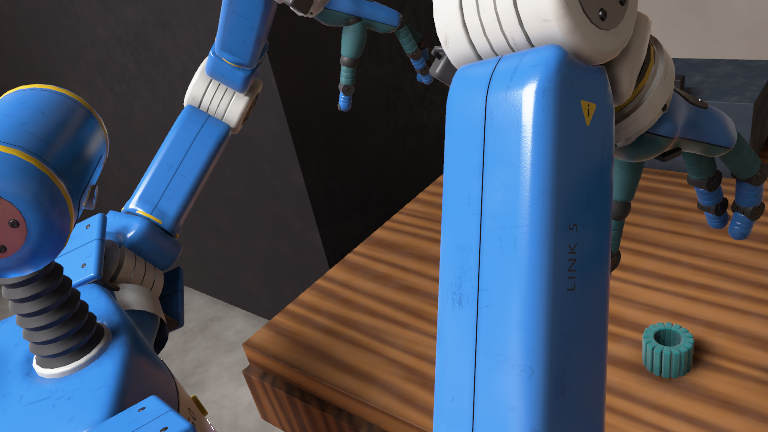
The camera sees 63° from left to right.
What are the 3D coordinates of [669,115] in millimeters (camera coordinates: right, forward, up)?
(145, 317, 51)

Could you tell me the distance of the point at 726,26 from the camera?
2298mm

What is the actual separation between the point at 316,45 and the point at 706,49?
1561 mm

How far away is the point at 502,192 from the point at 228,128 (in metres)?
0.749

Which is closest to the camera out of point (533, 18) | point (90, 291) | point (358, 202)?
point (533, 18)

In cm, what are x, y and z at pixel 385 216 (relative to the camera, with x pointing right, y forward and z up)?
(0.5, 214.3, -0.2)

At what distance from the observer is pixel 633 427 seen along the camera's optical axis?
0.837 m

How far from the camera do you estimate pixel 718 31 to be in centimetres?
232.2

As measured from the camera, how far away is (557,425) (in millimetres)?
252

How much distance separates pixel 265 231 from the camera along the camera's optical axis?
208.3 cm

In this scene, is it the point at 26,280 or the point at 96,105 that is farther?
the point at 96,105

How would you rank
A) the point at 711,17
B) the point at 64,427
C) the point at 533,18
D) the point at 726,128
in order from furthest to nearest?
1. the point at 711,17
2. the point at 64,427
3. the point at 726,128
4. the point at 533,18

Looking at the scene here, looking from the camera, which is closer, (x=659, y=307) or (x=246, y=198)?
(x=659, y=307)

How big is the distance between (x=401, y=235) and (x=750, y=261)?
663 millimetres

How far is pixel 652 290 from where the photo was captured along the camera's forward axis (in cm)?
106.1

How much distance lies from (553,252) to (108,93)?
2327 mm

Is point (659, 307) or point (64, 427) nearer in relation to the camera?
point (64, 427)

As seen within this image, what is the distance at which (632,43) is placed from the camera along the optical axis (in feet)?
0.936

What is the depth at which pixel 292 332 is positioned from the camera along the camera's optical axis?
3.773 feet

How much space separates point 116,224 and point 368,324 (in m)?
0.469

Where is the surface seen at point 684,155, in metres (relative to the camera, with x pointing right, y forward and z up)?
(0.200, 0.415, 0.040)

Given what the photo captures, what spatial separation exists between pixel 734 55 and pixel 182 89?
1.990m

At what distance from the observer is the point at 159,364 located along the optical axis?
0.720 metres
